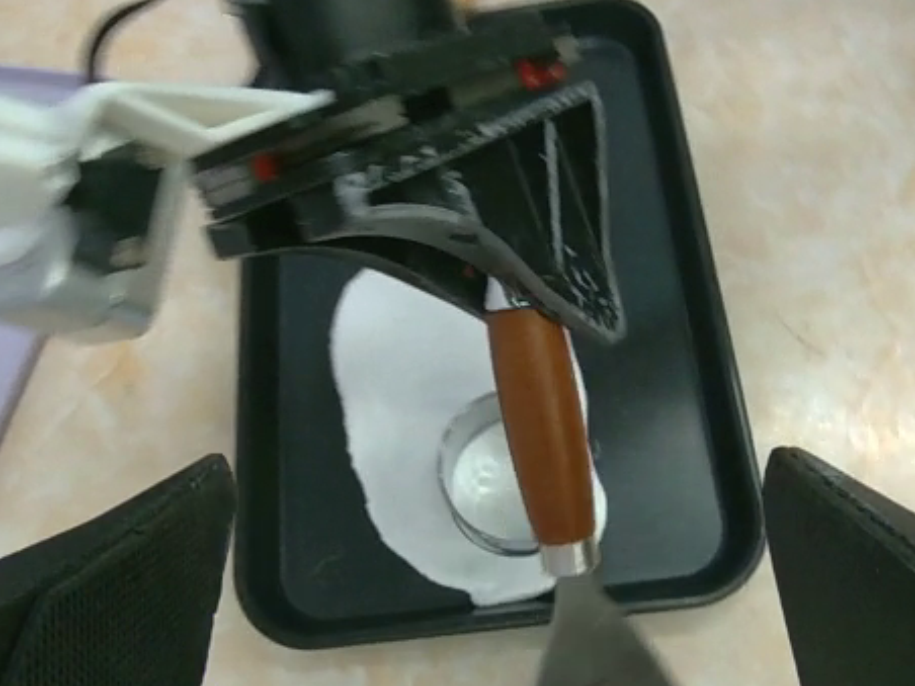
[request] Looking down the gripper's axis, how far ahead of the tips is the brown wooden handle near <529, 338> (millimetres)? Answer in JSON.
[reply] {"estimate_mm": 96}
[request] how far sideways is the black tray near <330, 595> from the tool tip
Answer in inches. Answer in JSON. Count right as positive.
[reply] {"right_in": -3.2}
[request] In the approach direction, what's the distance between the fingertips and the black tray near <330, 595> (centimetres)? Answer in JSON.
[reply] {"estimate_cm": 9.9}
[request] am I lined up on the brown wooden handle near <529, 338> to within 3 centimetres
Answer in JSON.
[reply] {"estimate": false}
